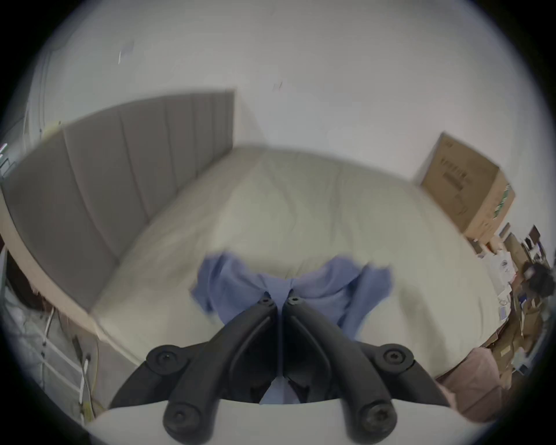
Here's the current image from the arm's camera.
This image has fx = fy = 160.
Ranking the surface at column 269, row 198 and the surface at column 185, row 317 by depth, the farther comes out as the surface at column 269, row 198.
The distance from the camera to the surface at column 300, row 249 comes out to 40.5 cm.
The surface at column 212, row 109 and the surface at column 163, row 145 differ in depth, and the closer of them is the surface at column 163, row 145.
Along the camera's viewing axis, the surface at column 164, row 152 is 40.2 cm out.
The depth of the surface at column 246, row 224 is 45.0 cm.
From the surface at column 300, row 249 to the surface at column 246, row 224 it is 16.3 cm.
